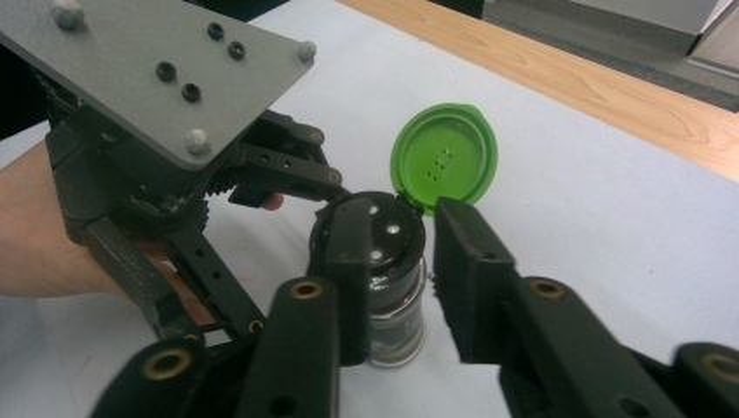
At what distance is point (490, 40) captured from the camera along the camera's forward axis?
1.330 feet

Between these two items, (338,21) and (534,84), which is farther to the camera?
(338,21)

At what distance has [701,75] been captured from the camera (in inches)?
53.50

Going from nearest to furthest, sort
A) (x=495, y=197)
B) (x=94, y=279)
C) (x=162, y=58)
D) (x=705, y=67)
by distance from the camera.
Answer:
(x=162, y=58) < (x=94, y=279) < (x=495, y=197) < (x=705, y=67)

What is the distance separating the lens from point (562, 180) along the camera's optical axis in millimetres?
261

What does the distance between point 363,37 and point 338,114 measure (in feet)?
0.400

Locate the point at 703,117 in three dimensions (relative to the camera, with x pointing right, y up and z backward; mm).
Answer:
(273, 74, -307)

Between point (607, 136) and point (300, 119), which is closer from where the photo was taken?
point (607, 136)

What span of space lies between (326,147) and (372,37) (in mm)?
162

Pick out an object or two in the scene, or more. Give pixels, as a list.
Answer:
- glass spice jar (393,305)

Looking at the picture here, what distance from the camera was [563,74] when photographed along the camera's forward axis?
0.360 m

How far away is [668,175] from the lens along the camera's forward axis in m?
0.253

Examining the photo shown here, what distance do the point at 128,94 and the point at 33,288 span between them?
4.88 inches

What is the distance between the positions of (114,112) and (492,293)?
0.087m

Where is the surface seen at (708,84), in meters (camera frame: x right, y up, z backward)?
(1.223, 0.448, -1.357)

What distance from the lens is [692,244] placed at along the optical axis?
0.732 ft

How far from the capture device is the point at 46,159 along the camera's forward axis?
0.484 feet

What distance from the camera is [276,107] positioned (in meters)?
0.345
